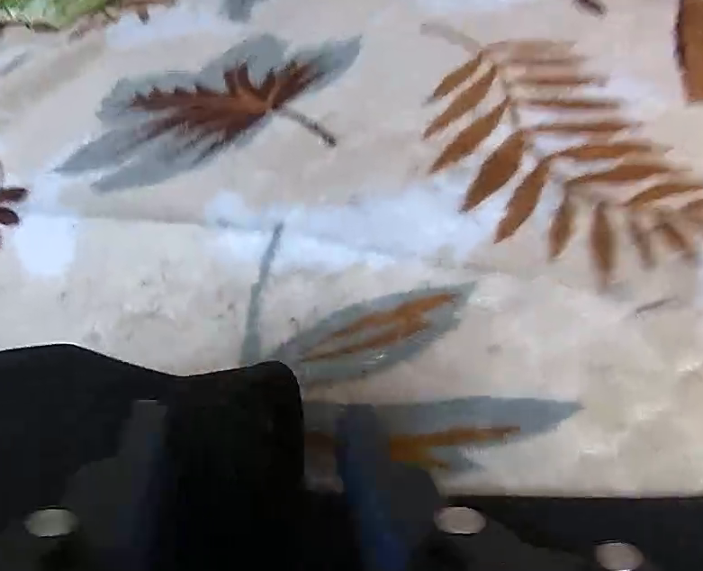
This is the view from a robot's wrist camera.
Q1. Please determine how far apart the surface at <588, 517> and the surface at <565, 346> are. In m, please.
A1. 0.054 meters

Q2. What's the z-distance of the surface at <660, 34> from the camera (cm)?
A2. 25.7 centimeters

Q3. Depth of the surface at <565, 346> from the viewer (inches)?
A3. 6.4 inches

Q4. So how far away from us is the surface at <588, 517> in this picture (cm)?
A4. 12.5 centimeters

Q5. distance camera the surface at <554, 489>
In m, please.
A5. 0.137 meters

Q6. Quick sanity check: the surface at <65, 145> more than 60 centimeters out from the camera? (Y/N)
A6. N

